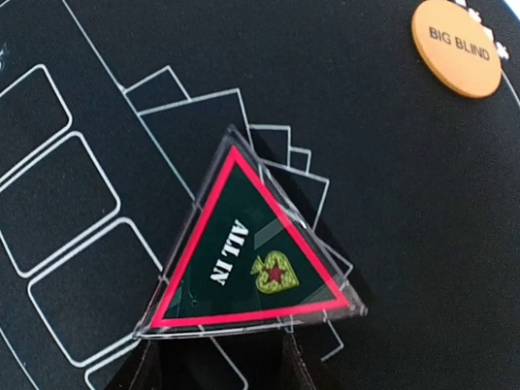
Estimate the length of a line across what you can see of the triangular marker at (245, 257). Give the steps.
Actual size ~ 5.6 cm
Opposite edges: (233, 141), (253, 323)
Size in pixels = sqrt((253 - 233)**2 + (323 - 141)**2) = 183 px
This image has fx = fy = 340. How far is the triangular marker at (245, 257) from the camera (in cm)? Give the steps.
Distance = focal length * actual size / size in pixels = 340 * 5.6 / 183 = 10.4 cm
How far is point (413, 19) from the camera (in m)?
0.11
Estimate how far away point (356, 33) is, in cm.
11.3
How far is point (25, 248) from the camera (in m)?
0.10
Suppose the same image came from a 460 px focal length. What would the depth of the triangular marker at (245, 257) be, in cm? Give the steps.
Distance = focal length * actual size / size in pixels = 460 * 5.6 / 183 = 14.1 cm
